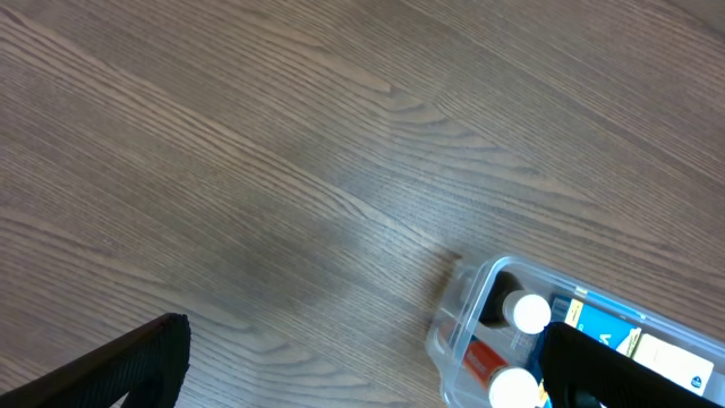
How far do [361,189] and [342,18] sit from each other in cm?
18.2

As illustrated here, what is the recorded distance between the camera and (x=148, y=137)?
0.360m

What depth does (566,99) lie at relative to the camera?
1.351ft

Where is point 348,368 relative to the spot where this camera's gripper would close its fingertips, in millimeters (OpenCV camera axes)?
(-15, 133, 279)

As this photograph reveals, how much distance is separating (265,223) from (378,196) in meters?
0.118

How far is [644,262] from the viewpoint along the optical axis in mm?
416

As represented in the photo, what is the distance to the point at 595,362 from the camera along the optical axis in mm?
74

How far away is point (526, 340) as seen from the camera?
39.4 cm

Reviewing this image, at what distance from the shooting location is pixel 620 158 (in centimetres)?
41.7

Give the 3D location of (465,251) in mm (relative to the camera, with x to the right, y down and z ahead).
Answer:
(107, 49, 392)

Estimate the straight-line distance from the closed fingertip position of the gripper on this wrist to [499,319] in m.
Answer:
0.246

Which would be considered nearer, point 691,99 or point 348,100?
point 348,100

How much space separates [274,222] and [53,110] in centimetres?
23.7

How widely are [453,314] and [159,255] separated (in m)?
0.304

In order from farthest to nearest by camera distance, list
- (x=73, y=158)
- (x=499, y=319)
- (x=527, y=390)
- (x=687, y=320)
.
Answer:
(x=687, y=320)
(x=73, y=158)
(x=499, y=319)
(x=527, y=390)

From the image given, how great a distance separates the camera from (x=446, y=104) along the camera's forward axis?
39.6 centimetres

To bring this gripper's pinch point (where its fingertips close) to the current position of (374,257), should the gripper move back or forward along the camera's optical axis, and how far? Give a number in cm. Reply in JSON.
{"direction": "forward", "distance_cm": 28.5}

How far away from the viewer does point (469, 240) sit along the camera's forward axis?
0.393m

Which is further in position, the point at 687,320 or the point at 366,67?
the point at 687,320

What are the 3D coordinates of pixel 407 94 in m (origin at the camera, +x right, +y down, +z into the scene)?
(0.045, -0.118, 0.391)

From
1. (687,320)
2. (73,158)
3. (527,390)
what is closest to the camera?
(527,390)

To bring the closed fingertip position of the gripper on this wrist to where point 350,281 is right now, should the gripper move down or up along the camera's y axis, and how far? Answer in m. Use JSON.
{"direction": "down", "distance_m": 0.044}

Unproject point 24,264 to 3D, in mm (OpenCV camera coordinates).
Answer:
(-321, 56, 344)

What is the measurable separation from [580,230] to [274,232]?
1.094 ft

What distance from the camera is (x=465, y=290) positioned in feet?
1.280

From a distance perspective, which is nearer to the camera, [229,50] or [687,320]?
[229,50]

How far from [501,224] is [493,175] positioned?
0.055m
